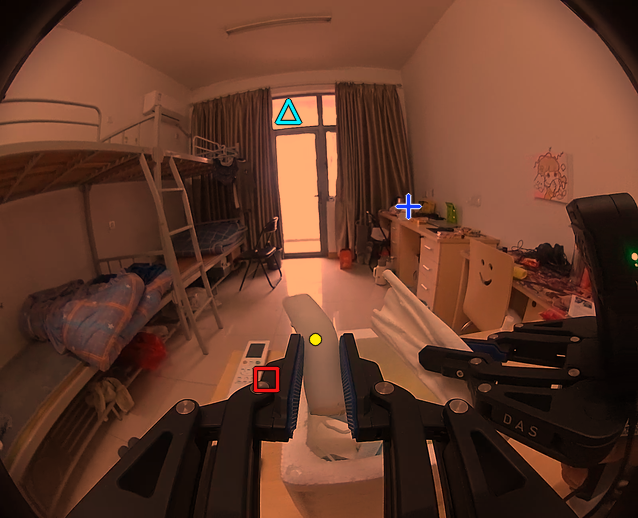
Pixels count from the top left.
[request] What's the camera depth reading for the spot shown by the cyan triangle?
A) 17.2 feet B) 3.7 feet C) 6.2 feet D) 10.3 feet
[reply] D
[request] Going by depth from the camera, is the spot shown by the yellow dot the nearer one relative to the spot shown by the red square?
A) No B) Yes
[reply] A
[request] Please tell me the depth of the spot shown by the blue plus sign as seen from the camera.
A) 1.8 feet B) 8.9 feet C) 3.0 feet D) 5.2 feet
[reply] B
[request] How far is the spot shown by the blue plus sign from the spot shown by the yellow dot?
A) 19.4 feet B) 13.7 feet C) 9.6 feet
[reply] C
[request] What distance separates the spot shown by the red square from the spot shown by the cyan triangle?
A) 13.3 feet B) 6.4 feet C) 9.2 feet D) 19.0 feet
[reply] A
